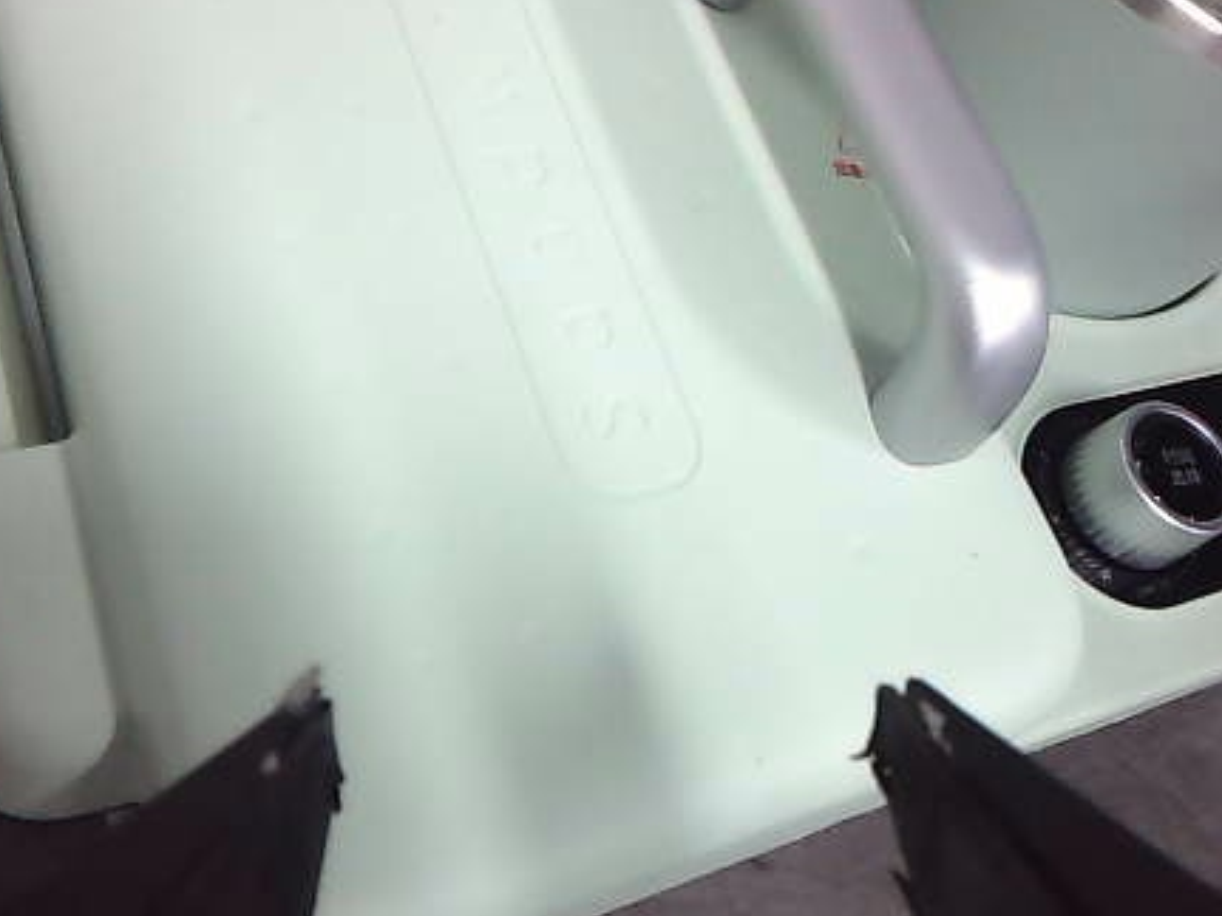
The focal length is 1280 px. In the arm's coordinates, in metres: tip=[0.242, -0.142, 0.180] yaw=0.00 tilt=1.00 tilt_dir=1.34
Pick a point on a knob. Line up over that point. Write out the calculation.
Knob: pixel (1149, 480)
Spot straight below the gripper: (457, 907)
Error right in the image ~ 0.148 m
Error up in the image ~ 0.101 m
Image right, in the arm's axes = (cos(yaw), sin(yaw)) = (cos(0.00), sin(0.00)) = (1.000, 0.000)
Image up, in the arm's axes = (-sin(yaw), cos(yaw)) = (0.000, 1.000)
Move = error right * image right + error up * image up = 0.148 * (1.000, 0.000) + 0.101 * (0.000, 1.000) = (0.148, 0.101) m
New position = tip + move = (0.242, -0.142) + (0.148, 0.101) = (0.390, -0.041) m
Length of the move = sqrt(0.148**2 + 0.101**2) = 0.179 m
Lined up already (within 0.02 m)? 0.179 >= 0.02, so no
